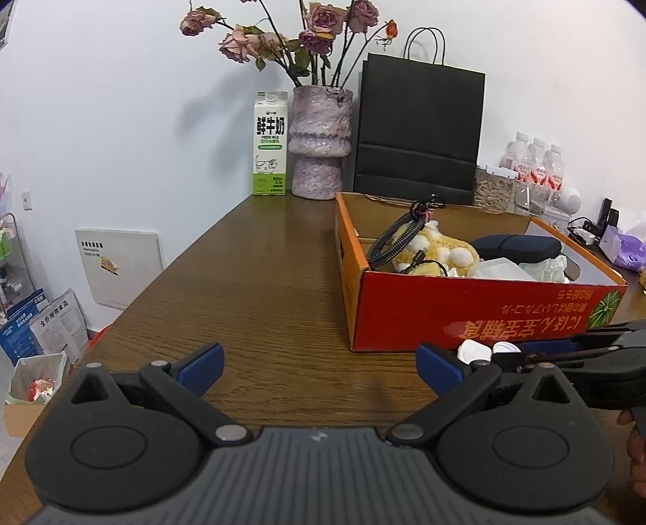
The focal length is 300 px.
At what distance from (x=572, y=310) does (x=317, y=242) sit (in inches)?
13.03

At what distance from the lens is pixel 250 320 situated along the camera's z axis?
0.26 metres

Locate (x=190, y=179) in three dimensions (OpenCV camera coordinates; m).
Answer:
(-0.356, -0.248, 0.746)

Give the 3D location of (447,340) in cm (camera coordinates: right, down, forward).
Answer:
(10.1, 5.6, 22.1)

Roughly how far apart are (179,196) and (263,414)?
0.76 meters

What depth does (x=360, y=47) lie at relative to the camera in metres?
0.55

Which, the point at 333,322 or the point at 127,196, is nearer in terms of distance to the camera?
the point at 333,322

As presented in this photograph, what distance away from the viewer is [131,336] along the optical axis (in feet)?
0.73

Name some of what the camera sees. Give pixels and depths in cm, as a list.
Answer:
- milk carton (269, 143): 59.4 cm
- caps (477, 351): 21.0 cm
- box (464, 314): 20.8 cm
- black paper bag (418, 129): 54.0 cm

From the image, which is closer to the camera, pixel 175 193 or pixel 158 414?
pixel 158 414

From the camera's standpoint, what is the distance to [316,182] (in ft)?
2.01

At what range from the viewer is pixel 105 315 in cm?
103.0

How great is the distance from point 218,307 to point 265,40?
0.55 metres

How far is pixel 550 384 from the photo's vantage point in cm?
7.2

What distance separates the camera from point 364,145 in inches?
22.39

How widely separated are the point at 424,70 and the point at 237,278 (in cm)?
53.6

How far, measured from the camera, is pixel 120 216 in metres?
0.82

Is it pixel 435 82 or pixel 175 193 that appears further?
pixel 175 193
